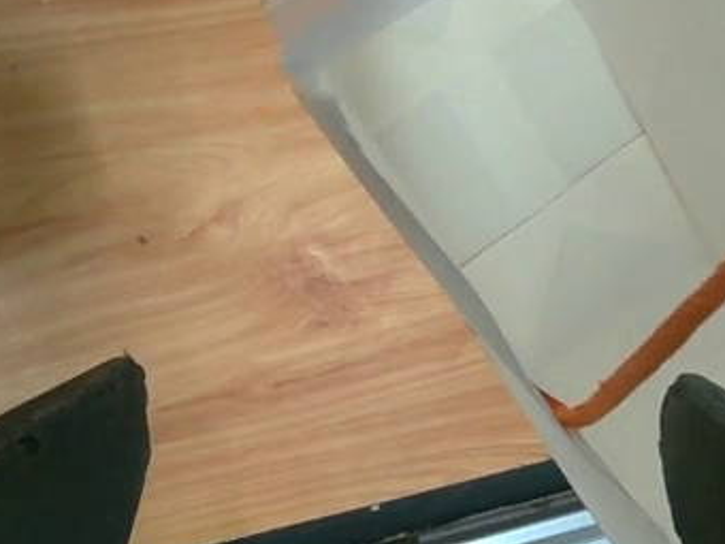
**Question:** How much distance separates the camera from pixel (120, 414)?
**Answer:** 0.140 meters

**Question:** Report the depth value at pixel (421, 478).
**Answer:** 0.444 meters

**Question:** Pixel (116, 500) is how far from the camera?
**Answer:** 0.137 meters

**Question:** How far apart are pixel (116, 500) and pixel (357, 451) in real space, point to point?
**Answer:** 0.304 meters

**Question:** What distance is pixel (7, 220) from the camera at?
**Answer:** 0.382 meters

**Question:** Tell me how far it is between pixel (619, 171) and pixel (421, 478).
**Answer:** 0.174 meters

